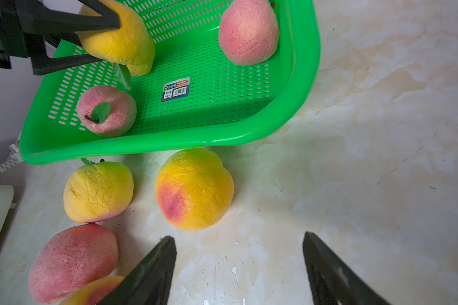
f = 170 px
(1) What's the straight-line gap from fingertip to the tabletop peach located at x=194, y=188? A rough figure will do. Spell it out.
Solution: seven centimetres
